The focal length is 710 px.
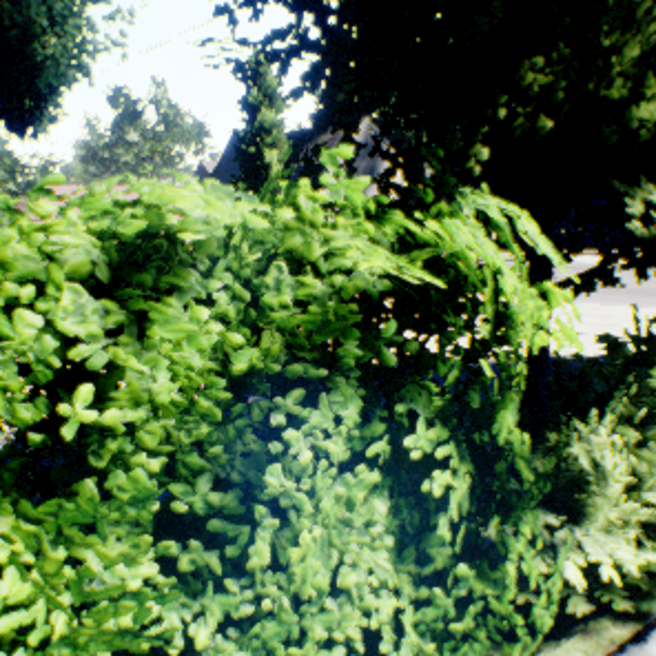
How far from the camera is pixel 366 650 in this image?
12.0 feet

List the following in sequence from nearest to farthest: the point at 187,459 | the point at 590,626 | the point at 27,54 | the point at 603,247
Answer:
the point at 187,459 → the point at 590,626 → the point at 27,54 → the point at 603,247

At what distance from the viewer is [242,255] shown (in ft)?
7.17

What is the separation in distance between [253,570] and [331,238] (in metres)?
1.09

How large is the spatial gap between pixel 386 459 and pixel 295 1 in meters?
2.16

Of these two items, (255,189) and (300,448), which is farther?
(255,189)

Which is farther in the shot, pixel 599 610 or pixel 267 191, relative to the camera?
pixel 599 610

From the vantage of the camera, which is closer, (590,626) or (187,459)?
(187,459)

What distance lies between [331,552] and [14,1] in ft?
83.6

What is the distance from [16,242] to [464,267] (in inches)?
59.4

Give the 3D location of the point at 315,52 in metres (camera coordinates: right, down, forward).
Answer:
(-0.07, -1.17, 3.05)

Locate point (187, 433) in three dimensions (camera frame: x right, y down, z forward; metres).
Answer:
(-0.42, 0.31, 2.04)

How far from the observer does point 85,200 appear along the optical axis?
164 cm

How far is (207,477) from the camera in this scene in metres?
2.12

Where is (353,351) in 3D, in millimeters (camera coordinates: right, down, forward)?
(63, 72, 2116)

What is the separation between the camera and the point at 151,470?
6.46 feet

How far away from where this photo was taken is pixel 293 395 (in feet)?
7.31

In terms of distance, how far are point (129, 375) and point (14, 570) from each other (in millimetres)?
563

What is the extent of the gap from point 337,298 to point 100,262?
3.18 ft

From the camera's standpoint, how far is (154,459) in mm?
1976

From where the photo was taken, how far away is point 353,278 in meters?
2.36

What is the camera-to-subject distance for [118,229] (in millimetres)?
1738

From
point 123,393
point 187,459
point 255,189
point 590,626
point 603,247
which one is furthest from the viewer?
point 255,189
